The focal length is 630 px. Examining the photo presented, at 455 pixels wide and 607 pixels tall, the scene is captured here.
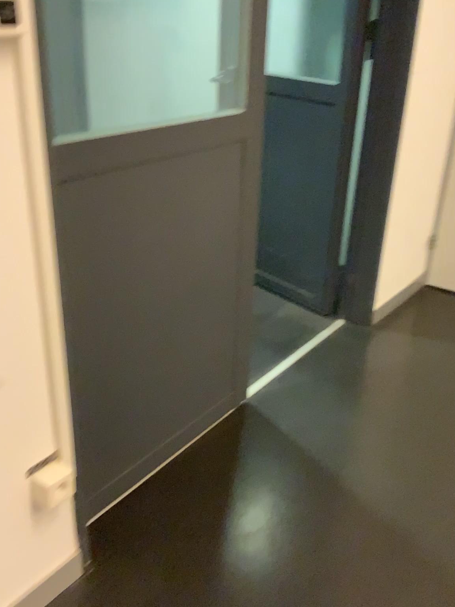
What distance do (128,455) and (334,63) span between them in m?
1.95

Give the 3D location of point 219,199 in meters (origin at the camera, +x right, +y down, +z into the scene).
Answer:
(-0.02, -0.30, 1.84)

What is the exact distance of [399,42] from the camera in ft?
8.01

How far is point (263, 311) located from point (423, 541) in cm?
144

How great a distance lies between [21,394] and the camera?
50.7 inches

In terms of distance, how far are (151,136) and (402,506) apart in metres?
1.26

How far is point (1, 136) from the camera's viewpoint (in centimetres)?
109

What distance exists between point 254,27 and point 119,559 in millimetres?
1472

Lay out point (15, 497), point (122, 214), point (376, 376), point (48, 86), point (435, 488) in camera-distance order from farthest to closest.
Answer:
point (376, 376) → point (435, 488) → point (122, 214) → point (15, 497) → point (48, 86)

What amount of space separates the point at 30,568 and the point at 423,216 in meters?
2.35

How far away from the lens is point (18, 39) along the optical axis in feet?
3.48

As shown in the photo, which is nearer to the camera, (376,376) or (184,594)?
(184,594)

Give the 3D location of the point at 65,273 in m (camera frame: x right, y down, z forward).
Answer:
(-0.35, -0.07, 1.37)

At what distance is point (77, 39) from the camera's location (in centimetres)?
129

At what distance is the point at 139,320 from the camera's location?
5.56ft

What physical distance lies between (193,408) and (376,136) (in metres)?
1.40

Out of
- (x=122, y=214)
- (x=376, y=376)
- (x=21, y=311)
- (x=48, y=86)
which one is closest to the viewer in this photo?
(x=48, y=86)

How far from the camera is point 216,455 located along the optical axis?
2.03 metres

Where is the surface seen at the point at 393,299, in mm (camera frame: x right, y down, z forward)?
(807, -19, 3039)

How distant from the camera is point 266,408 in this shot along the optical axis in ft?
7.48

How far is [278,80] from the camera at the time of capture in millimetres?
2835

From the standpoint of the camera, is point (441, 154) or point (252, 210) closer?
point (252, 210)

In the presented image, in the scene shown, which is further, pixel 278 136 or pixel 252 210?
pixel 278 136
